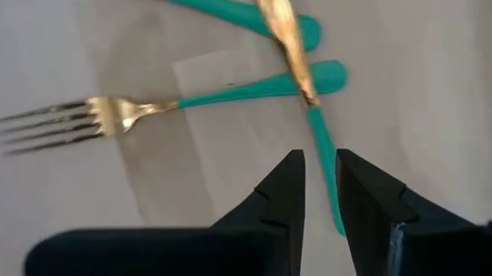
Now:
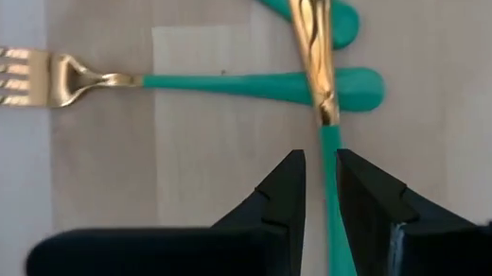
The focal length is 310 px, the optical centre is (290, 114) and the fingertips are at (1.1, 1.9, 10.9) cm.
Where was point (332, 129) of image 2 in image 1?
[316, 110]
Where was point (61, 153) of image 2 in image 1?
[133, 167]
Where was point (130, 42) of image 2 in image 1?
[158, 76]
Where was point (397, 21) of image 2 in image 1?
[349, 20]
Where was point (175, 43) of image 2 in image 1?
[192, 70]
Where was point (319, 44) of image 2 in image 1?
[295, 50]
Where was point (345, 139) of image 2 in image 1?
[326, 114]
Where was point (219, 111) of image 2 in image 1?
[234, 114]
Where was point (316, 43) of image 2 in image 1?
[293, 50]
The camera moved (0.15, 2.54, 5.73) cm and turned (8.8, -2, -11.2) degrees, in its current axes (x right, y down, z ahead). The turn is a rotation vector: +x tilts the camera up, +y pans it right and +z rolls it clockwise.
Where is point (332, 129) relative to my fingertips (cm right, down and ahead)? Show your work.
Match in image 1: (316, 110)
Lens distortion: small
Without the rotation = (316, 110) rotated by (-8.8, 2, 11.2) degrees = (323, 164)
Shift in y = 164 - 129 = 35 px
Pixels from centre = 164 - 114 = 50 px
Depth = (focal length * move down - pixels from centre * move ahead) / shift = (310 * 2.54 - 50 * 5.73) / 35 = (787.4 - 286.5) / 35 = 500.9 / 35 = 14.3 cm
Right of the camera = (x - centre x) * depth / focal length = (332 - 290) * 14.3 / 310 = 1.9 cm
Down from the camera = (y - centre y) * depth / focal length = (129 - 114) * 14.3 / 310 = 0.7 cm
Offset = (right, down, depth) - fingertips = (1.9, 0.7, 14.3) - (1.1, 1.9, 10.9) = (0.8, -1.2, 3.4) cm
Between the fingers? no
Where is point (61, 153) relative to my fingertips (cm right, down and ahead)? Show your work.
Match in image 1: (133, 167)
Lens distortion: small
Without the rotation = (133, 167) rotated by (-8.8, 2, 11.2) degrees = (130, 184)
Shift in x = 130 - 61 = 69 px
Pixels from centre = 130 - 290 = -160 px
Depth = (focal length * move right - pixels from centre * move ahead) / shift = (310 * 0.15 - (-160) * 5.73) / 69 = (46.5 - (-916.8)) / 69 = 963.3 / 69 = 14.0 cm
Right of the camera: about -10.5 cm
Down from the camera: about 1.8 cm
Offset = (right, down, depth) - fingertips = (-10.5, 1.8, 14.0) - (1.1, 1.9, 10.9) = (-11.6, -0.1, 3.1) cm
Between the fingers? no
